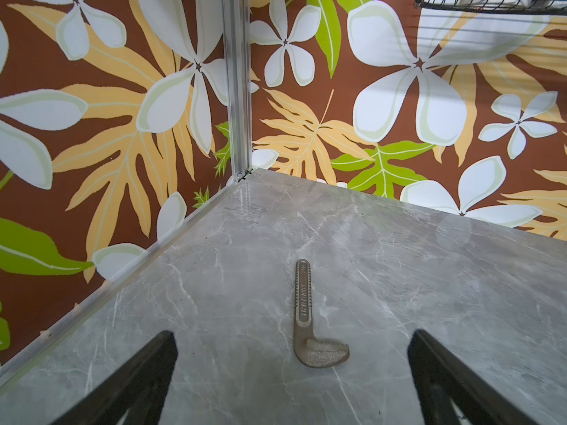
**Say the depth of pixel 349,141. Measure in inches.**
The depth is 18.6 in.

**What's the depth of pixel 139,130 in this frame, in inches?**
About 12.7 in from the camera.

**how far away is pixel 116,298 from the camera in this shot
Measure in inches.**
Estimated at 10.5 in.

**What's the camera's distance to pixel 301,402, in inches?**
I'd say 7.8 in.

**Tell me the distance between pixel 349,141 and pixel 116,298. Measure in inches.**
About 17.2 in apart.

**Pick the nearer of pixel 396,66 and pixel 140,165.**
pixel 140,165

